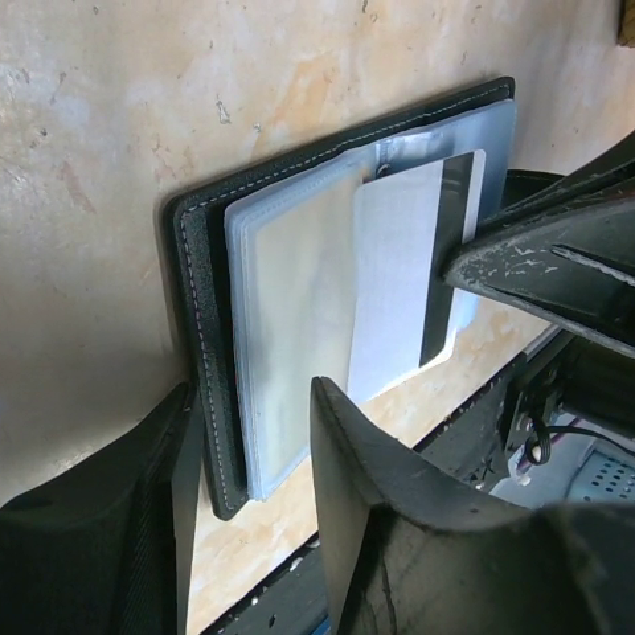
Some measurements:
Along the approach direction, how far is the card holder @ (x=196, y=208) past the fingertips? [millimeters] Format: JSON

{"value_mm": 17}

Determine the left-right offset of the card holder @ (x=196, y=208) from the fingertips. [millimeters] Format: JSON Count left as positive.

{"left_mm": 13}

